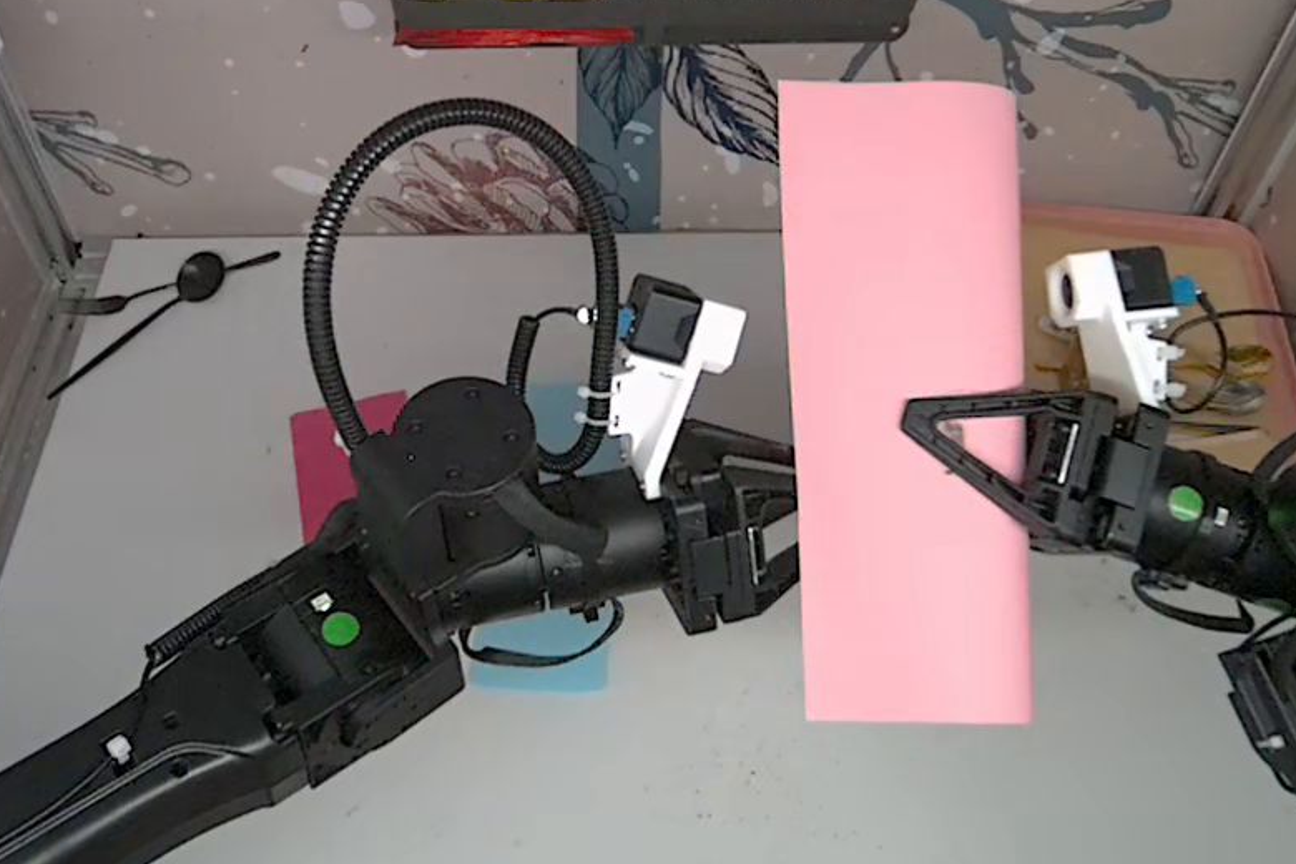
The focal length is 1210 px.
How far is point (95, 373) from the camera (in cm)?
113.7
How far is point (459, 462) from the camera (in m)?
0.464
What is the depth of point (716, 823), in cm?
86.4
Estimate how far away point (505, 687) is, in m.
0.921
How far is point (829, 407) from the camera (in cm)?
55.1
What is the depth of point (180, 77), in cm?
111.9
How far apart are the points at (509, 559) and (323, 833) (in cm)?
47.4
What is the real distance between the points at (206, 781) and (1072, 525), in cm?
37.3
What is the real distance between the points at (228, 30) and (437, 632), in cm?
77.5
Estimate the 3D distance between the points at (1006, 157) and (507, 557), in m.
0.313
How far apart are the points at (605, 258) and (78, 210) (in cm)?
91.3
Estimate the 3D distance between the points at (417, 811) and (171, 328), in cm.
54.4
